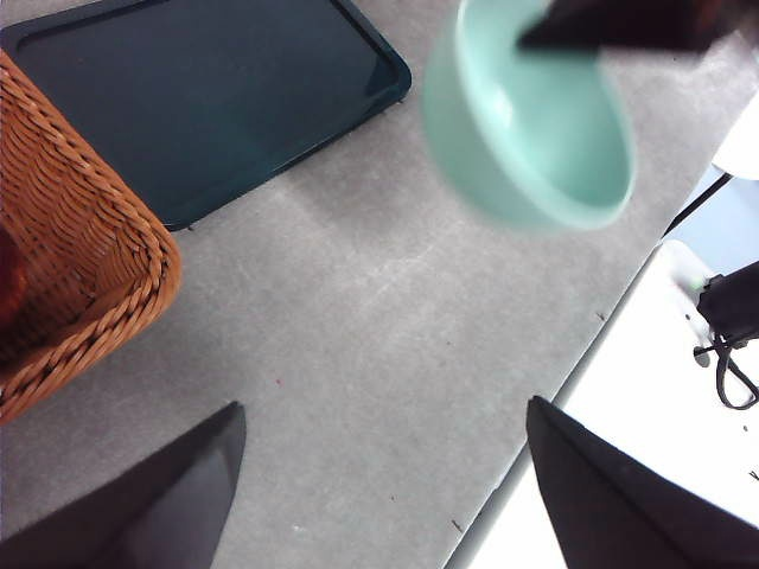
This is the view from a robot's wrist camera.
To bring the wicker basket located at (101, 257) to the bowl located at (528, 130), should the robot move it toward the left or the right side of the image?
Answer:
right
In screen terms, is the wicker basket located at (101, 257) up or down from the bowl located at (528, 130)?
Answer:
down
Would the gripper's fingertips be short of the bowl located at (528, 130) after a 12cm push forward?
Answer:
yes
